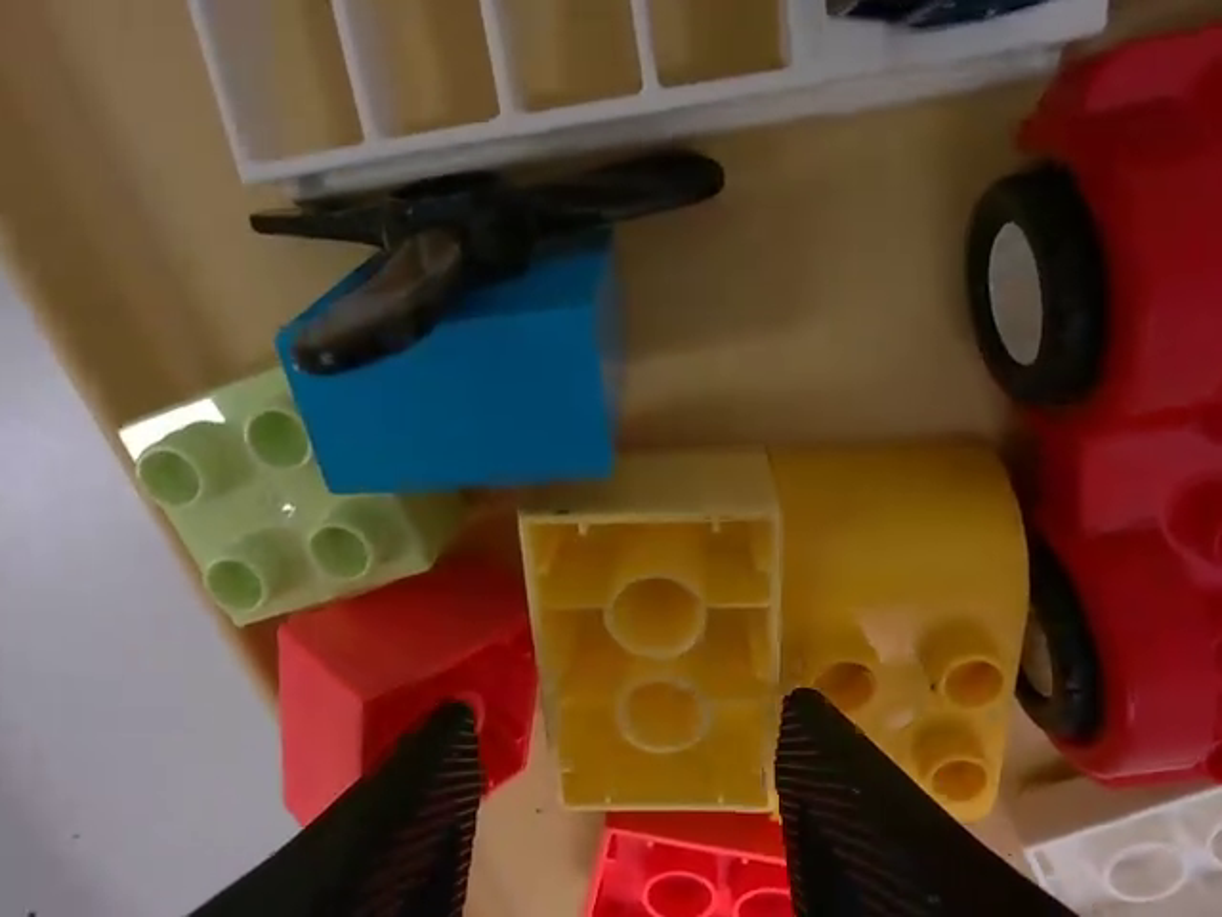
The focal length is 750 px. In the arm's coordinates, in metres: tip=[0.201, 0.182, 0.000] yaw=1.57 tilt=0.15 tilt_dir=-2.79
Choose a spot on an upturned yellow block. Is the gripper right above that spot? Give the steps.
Upturned yellow block: pixel (659, 667)
Where the gripper would land: (633, 701)
Gap right in the picture: about 0.003 m
Gap up in the picture: about 0.004 m
Picture right, in the arm's axes = (cos(yaw), sin(yaw)) = (cos(1.57), sin(1.57)) = (0.001, 1.000)
Picture up, in the arm's axes = (-sin(yaw), cos(yaw)) = (-1.000, 0.001)
Move = gap right * picture right + gap up * picture up = 0.003 * (0.001, 1.000) + 0.004 * (-1.000, 0.001) = (-0.004, 0.003) m
New position = tip + move = (0.201, 0.182) + (-0.004, 0.003) = (0.197, 0.185) m
Distance to move = sqrt((-0.004)^2 + 0.003^2) = 0.005 m
Lined up (within 0.02 m)? 0.005 < 0.02, so yes
